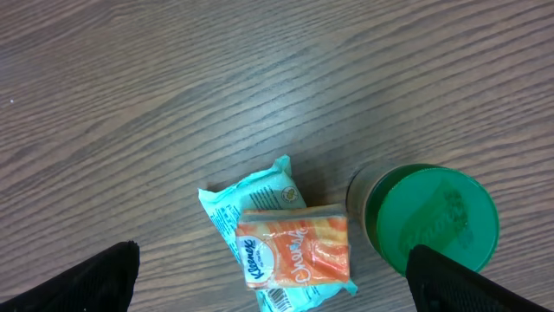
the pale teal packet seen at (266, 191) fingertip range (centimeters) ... 11.4
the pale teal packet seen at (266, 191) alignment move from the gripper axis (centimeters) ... 0.7 left; 4.0 down
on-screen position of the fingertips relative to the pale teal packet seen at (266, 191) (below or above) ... below
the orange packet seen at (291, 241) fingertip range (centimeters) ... 9.6
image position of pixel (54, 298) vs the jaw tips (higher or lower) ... lower
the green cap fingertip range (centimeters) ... 10.6
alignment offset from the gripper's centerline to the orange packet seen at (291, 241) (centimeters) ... 1.1 right; 5.9 down
